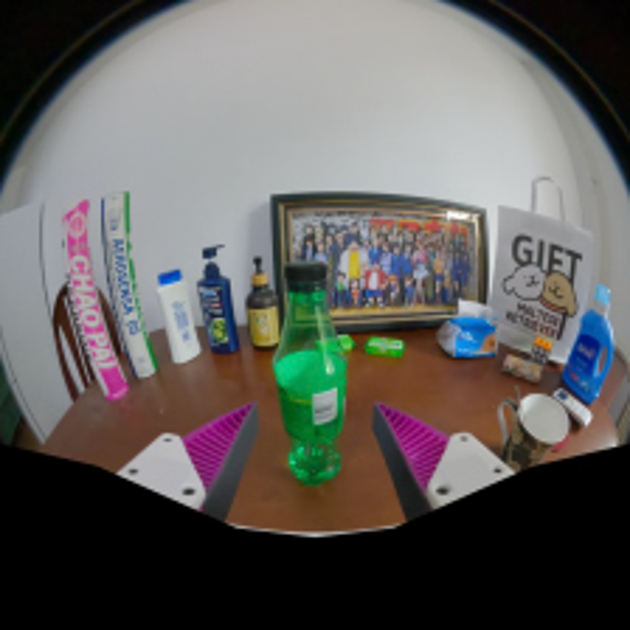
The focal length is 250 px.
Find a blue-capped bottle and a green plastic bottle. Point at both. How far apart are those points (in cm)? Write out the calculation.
Blue-capped bottle: pixel (215, 291), depth: about 48.9 cm
Green plastic bottle: pixel (310, 358), depth: about 18.2 cm
Difference across the image: about 22.4 cm
Depth difference = 48.9 - 18.2 = 30.7 cm
Straight-line distance = sqrt(difference across the image^2 + depth difference^2) = sqrt(22.4^2 + 30.7^2) = 38.0 cm
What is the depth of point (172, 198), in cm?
56.8
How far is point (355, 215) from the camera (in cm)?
58.0
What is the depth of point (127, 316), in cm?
38.2
